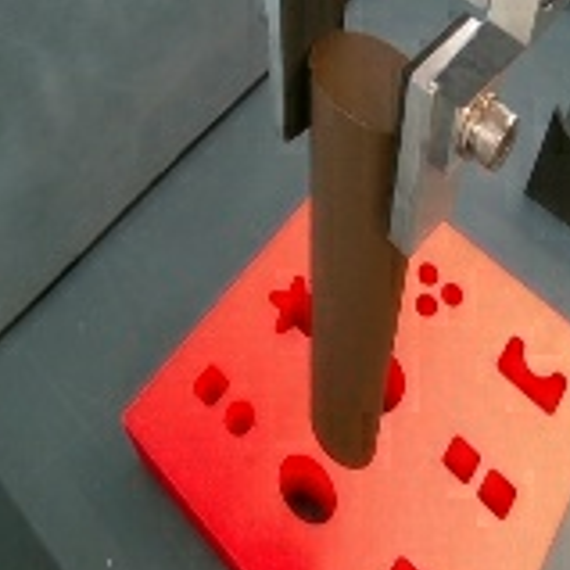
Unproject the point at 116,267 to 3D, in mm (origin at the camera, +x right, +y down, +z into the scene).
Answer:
(-134, -11, 459)

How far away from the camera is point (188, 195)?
490mm

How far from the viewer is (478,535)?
0.312m

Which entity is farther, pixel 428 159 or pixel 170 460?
pixel 170 460

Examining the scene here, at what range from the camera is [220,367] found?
1.187 feet

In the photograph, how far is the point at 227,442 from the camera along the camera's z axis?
341 millimetres

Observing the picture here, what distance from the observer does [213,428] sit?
344 millimetres

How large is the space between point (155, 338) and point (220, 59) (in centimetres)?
20.9

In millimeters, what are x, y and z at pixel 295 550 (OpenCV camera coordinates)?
(6, 110, 313)

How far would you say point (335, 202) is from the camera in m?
0.147

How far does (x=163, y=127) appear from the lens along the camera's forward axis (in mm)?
490

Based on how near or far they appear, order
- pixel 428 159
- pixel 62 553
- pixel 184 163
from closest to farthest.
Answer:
pixel 428 159 < pixel 62 553 < pixel 184 163

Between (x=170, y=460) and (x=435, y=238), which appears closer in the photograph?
(x=170, y=460)

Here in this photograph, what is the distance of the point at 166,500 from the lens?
0.377m

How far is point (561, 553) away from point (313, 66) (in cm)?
32.6

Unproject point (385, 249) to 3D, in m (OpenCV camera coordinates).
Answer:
(0.028, -0.008, 0.154)

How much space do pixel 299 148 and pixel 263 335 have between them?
7.25 inches

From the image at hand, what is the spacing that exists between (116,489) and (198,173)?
214 mm

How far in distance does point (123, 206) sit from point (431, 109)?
0.403 meters

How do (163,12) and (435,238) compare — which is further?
(163,12)

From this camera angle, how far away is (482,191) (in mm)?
487

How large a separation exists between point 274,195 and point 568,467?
27.9cm

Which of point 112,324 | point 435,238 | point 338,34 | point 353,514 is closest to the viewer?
point 338,34
